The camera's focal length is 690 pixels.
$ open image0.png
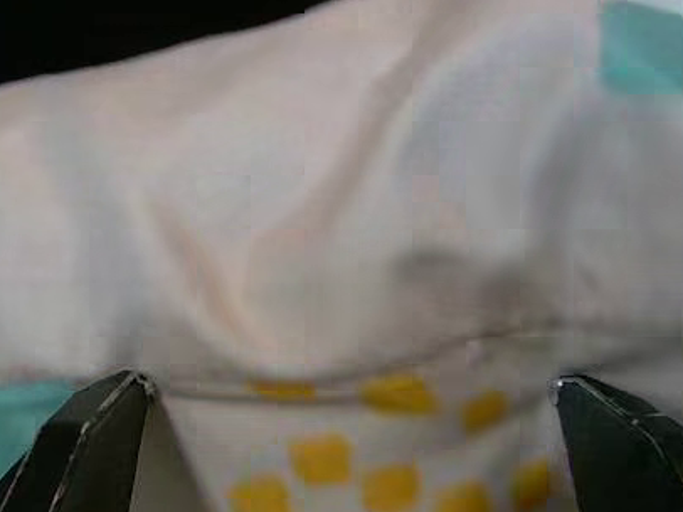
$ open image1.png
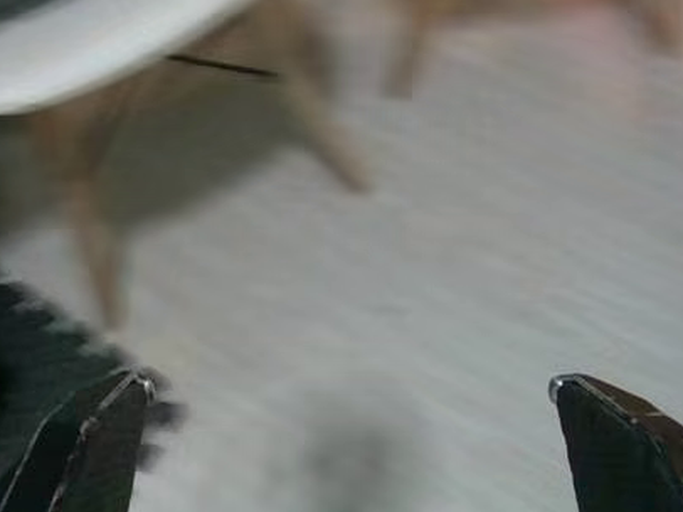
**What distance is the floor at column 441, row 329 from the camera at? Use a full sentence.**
From where the picture was taken, the floor at column 441, row 329 is about 84.0 cm away.

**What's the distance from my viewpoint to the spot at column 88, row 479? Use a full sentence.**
The spot at column 88, row 479 has a depth from the camera of 8.0 cm.

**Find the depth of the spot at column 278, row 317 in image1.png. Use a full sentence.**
The image puts the spot at column 278, row 317 in image1.png at a depth of 85.9 cm.

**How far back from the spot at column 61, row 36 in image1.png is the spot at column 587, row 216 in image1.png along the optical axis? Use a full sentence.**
Depth-wise, the spot at column 587, row 216 in image1.png exceeds the spot at column 61, row 36 in image1.png by 36.3 cm.

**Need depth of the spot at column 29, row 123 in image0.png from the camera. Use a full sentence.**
Looking through the camera, the spot at column 29, row 123 in image0.png is about 11.6 cm away.

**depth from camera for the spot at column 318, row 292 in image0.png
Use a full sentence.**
The image puts the spot at column 318, row 292 in image0.png at a depth of 10.1 cm.

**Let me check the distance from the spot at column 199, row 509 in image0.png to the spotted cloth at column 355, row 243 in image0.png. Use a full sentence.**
The straight-line distance between the spot at column 199, row 509 in image0.png and the spotted cloth at column 355, row 243 in image0.png is 5.1 cm.

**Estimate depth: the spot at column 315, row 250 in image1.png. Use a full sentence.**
Measured from the camera, the spot at column 315, row 250 in image1.png is 89.3 cm away.

